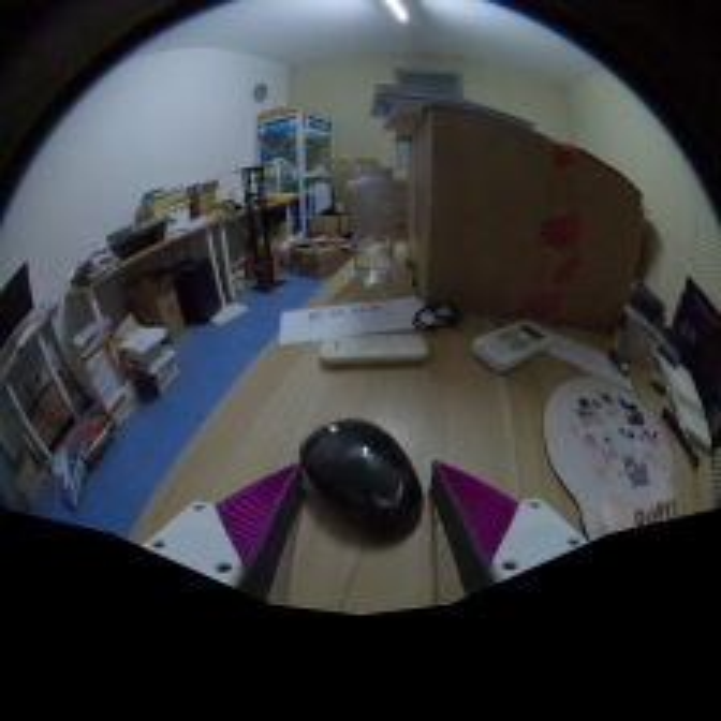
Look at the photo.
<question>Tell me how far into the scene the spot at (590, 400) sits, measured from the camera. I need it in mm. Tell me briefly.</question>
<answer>The estimated depth of the spot at (590, 400) from the camera is 245 millimetres.</answer>
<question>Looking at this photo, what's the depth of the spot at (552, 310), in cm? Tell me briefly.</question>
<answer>Relative to the camera, the spot at (552, 310) sits at a depth of 38.1 centimetres.</answer>
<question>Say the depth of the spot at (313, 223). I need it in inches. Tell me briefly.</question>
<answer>The range from the camera to the spot at (313, 223) is 113.6 inches.</answer>
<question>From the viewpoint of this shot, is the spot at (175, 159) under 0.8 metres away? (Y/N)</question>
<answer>N</answer>
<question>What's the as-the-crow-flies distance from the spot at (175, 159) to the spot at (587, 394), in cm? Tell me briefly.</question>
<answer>As the crow flies, the spot at (175, 159) to the spot at (587, 394) is 297.8 centimetres.</answer>
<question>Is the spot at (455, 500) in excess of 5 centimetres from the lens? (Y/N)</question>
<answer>Y</answer>
